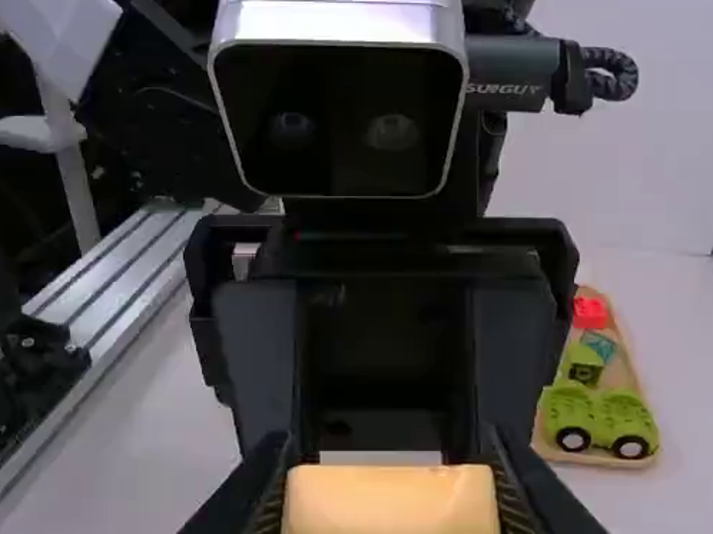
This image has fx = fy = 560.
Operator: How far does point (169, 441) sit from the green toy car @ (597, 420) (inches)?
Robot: 14.4 in
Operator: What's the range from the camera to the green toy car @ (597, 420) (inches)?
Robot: 18.6 in
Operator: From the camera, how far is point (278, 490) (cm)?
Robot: 7.8 cm
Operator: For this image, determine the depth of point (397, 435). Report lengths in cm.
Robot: 16.0 cm
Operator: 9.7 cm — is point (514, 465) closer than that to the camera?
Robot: Yep
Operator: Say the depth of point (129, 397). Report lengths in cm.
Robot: 53.3 cm
